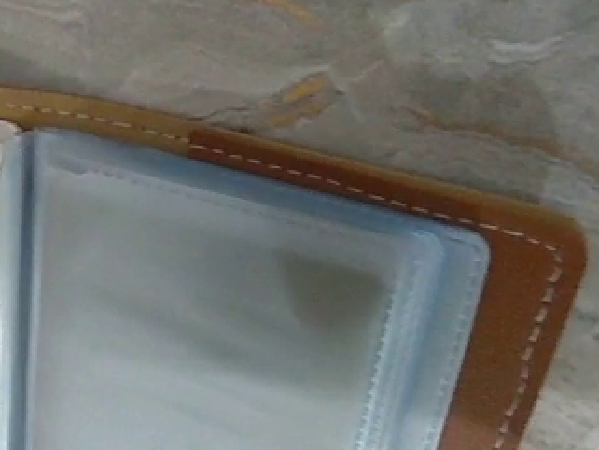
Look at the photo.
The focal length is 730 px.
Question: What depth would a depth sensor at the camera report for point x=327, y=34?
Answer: Looking through the camera, point x=327, y=34 is about 4.1 inches away.

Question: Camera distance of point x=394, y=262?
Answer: From where the picture was taken, point x=394, y=262 is about 3.9 inches away.

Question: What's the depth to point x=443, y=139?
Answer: From the viewpoint of this photo, point x=443, y=139 is 4.2 inches away.

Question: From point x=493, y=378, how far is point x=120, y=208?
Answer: The distance separating point x=493, y=378 and point x=120, y=208 is roughly 2.3 inches.

